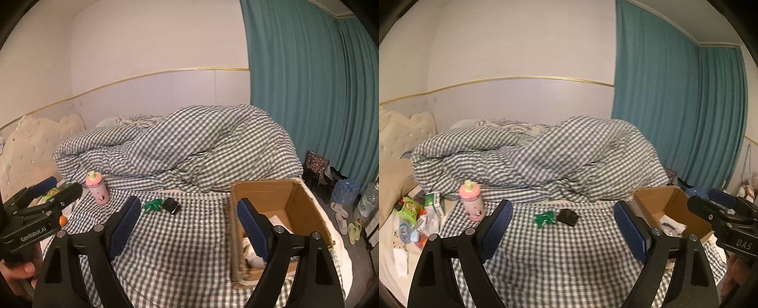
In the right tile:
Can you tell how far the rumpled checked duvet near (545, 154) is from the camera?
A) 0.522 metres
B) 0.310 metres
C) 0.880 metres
A) 0.522 metres
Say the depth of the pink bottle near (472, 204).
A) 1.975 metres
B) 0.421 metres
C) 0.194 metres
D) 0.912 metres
B) 0.421 metres
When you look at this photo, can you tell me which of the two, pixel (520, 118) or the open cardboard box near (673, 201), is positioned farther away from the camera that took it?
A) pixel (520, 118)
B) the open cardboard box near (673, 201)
A) pixel (520, 118)
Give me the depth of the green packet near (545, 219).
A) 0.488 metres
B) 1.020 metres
A) 0.488 metres
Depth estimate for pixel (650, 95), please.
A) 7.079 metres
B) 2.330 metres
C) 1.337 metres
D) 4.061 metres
C) 1.337 metres
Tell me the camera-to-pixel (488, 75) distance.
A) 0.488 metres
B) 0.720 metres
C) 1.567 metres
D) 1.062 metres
D) 1.062 metres
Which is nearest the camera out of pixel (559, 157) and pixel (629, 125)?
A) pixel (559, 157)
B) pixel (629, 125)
A) pixel (559, 157)
